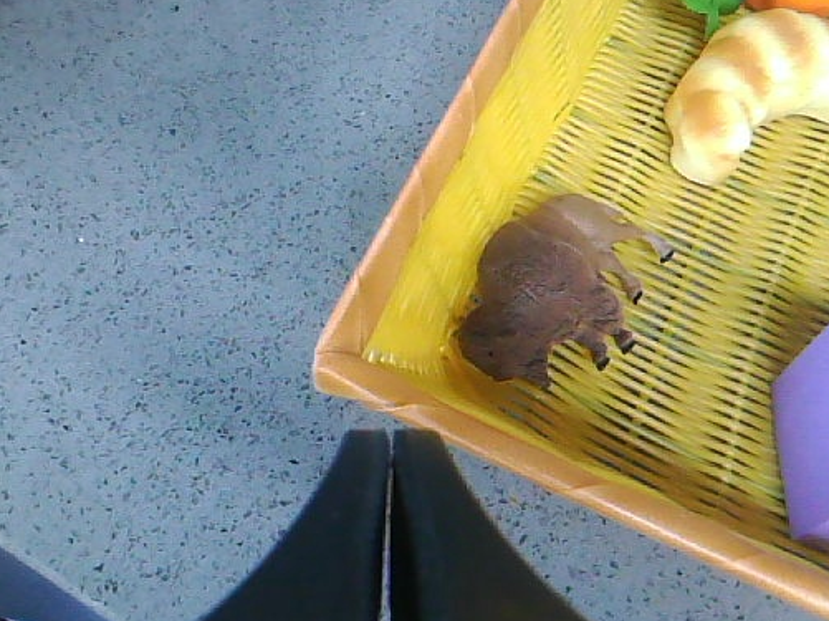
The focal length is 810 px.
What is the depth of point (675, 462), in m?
0.296
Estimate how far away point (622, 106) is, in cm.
36.9
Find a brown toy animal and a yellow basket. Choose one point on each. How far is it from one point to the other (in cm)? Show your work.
Brown toy animal: at (545, 292), depth: about 28.8 cm
Yellow basket: at (657, 441), depth: about 29.9 cm
Offset across the image: about 6.9 cm
Depth offset = 29.9 - 28.8 = 1.1 cm
Straight-line distance = sqrt(offset across the image^2 + depth offset^2) = sqrt(6.9^2 + 1.1^2) = 7.0 cm
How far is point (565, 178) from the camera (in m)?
0.347
